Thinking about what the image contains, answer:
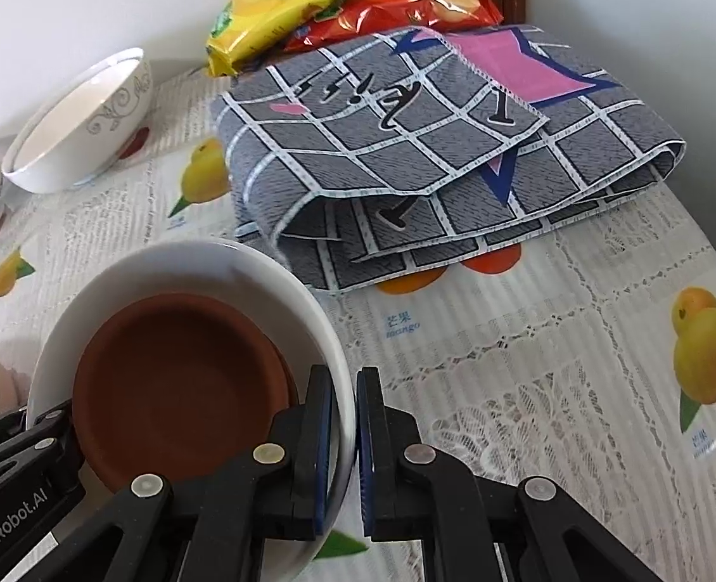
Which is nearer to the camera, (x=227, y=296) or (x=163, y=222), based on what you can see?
(x=227, y=296)

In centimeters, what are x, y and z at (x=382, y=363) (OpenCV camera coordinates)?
(1.1, 3.4, 17.9)

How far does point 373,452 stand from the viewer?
80 millimetres

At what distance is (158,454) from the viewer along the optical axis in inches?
4.13

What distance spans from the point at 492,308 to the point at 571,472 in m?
0.087

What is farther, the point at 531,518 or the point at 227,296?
the point at 227,296

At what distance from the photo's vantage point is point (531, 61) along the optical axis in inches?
8.28

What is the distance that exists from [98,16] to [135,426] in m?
0.474

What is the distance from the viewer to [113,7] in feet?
0.977

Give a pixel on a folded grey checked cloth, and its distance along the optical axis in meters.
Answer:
(431, 151), 0.198 meters

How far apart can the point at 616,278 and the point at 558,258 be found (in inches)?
1.39

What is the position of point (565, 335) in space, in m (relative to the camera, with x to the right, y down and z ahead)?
(0.099, 0.021, 0.167)

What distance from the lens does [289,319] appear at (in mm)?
120

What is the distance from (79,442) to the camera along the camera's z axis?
0.307 ft

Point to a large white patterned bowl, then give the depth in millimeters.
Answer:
(83,125), 241 millimeters

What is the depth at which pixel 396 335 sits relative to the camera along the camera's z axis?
0.184 m

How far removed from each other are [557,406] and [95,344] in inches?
7.23

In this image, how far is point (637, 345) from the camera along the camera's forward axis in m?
0.155

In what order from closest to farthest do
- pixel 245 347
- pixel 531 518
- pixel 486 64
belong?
pixel 531 518, pixel 245 347, pixel 486 64
